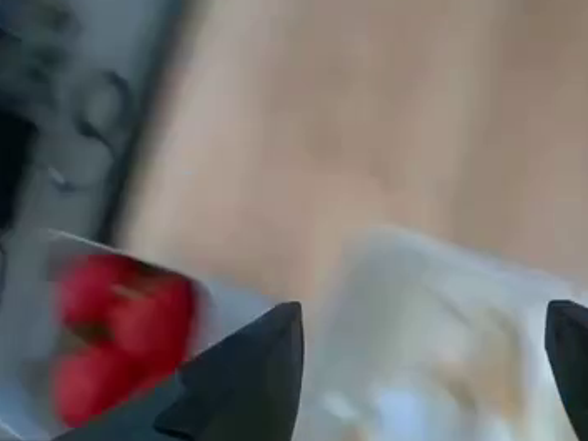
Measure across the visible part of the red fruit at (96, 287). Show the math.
Real size ~ 4.8 cm
Edges: (96, 255), (96, 322)
Size in pixels = 322 - 255 = 67 px
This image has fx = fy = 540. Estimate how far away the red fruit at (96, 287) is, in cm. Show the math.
Distance = focal length * real size / size in pixels = 540 * 4.8 / 67 = 38.7 cm
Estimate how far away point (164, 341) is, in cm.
35.0
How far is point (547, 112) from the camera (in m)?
0.31
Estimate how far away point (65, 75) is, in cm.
225.7
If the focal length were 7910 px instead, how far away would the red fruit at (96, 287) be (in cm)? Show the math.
Distance = focal length * real size / size in pixels = 7910 * 4.8 / 67 = 566.7 cm
